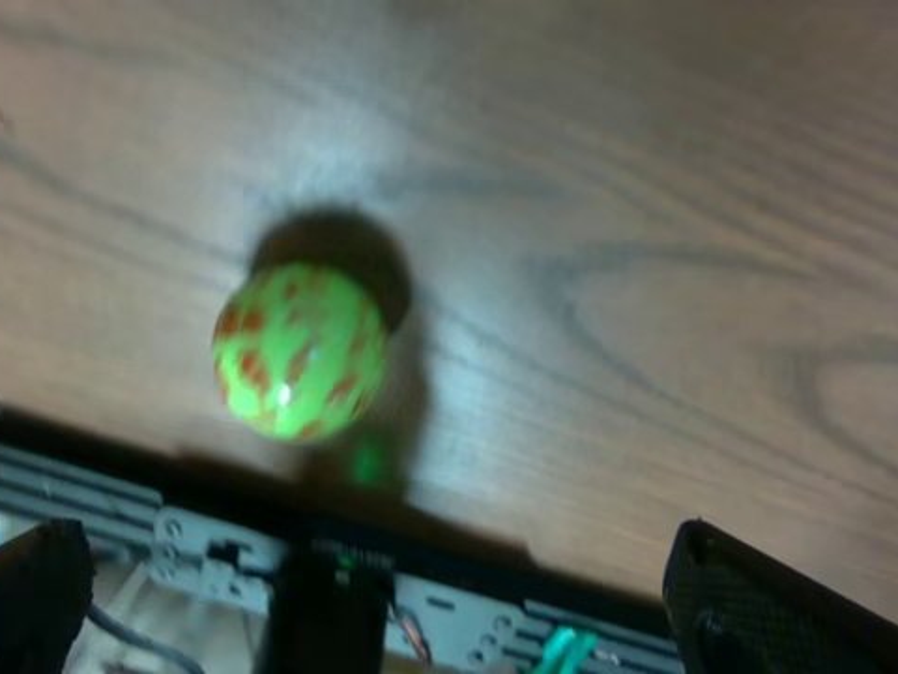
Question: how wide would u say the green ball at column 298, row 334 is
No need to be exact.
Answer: about 61mm

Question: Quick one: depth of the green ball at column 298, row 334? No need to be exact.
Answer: about 203mm

